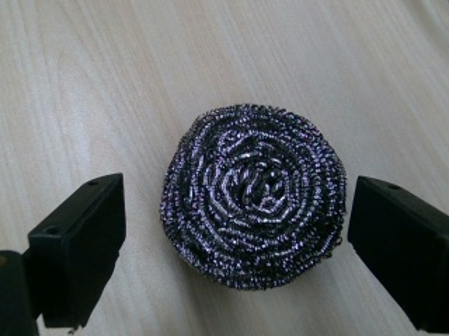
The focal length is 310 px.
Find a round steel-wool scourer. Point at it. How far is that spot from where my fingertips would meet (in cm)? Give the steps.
Where the fingertips would meet: pixel (231, 185), depth ≈ 11.2 cm
Round steel-wool scourer: pixel (254, 203), depth ≈ 9.1 cm
Ahead = object depth - fingertip depth = 9.1 - 11.2 = -2.1 cm
Right of the fingertips ≈ 0.5 cm
Down from the fingertips ≈ 0.4 cm
Total distance = √(ahead² + right² + down²) = √((-2.1)² + 0.5² + 0.4²) = 2.2 cm
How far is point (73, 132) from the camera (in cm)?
13.4
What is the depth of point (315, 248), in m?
0.09
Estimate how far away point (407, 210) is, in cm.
7.3
